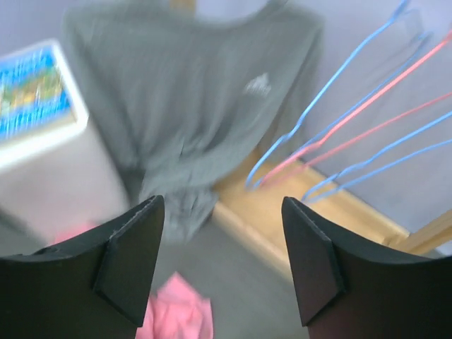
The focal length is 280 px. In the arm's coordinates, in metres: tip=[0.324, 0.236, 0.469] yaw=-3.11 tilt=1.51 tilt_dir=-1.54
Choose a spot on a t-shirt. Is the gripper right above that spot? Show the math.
T-shirt: at (184, 92)
Going straight down, the gripper lands at: (211, 321)
Offset right in the image ≈ -0.065 m
Offset up in the image ≈ 0.334 m
Image right, in the arm's axes = (cos(yaw), sin(yaw)) = (cos(-3.11), sin(-3.11)) = (-1.000, -0.032)
Image up, in the arm's axes = (-sin(yaw), cos(yaw)) = (0.032, -1.000)
Move = offset right · image right + offset up · image up = -0.065 · (-1.000, -0.032) + 0.334 · (0.032, -1.000) = (0.076, -0.332) m
Target = tip + move = (0.324, 0.236) + (0.076, -0.332) = (0.400, -0.096) m
Length of the move = √(0.076² + (-0.332)²) = 0.341 m
Lined up (within 0.02 m)? 0.341 ≥ 0.02, so no
